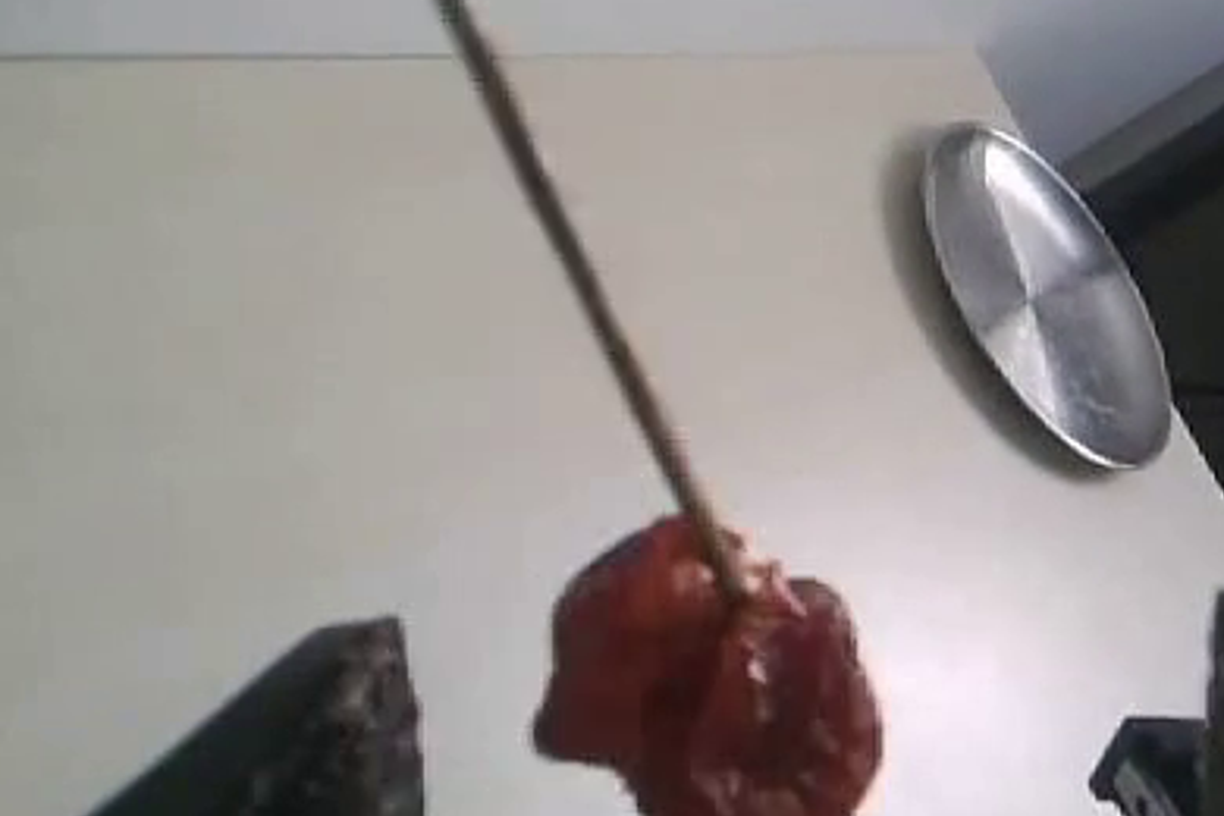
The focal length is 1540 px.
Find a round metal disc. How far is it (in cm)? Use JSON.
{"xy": [1046, 296], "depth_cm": 82.2}
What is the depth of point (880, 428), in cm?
64.5
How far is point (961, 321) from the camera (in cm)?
74.3
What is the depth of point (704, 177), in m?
0.636
